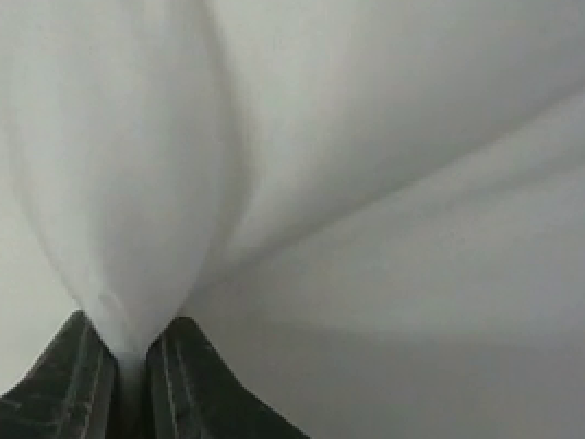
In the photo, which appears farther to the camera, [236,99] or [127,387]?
[236,99]

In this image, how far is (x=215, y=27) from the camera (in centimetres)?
24.0

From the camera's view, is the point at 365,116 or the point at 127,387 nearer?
the point at 127,387

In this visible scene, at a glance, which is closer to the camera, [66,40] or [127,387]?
[127,387]

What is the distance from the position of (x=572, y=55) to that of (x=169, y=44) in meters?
0.107

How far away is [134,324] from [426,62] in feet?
0.435

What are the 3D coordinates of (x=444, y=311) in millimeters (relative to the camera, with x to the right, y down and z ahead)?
(42, 26, 246)

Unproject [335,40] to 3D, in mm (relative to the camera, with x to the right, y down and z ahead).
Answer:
(12, -48, 235)

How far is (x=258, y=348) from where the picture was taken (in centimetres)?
24.9

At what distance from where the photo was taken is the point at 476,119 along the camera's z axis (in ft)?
0.787

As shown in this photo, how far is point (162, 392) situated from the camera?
0.338ft

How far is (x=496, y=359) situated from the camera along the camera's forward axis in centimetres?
24.1

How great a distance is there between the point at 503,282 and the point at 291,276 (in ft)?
0.188

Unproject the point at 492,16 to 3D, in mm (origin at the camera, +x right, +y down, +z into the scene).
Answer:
(52, -53, 235)

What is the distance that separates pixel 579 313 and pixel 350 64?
0.088 m

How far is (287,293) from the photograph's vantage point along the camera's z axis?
251 mm

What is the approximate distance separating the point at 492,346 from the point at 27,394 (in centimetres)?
16.8

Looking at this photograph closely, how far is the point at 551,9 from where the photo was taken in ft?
0.772

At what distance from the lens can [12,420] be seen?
0.287 ft

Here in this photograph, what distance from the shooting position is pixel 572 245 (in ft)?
0.792
